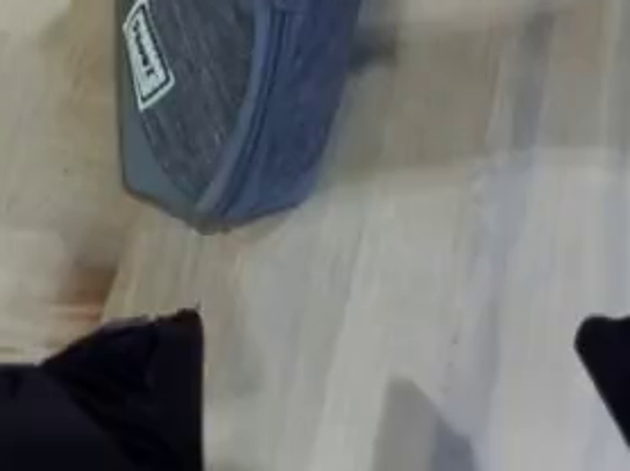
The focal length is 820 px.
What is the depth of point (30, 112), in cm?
33.4
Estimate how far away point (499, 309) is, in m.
0.344
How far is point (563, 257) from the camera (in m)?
0.357
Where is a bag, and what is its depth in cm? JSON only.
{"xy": [225, 60], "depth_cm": 27.0}
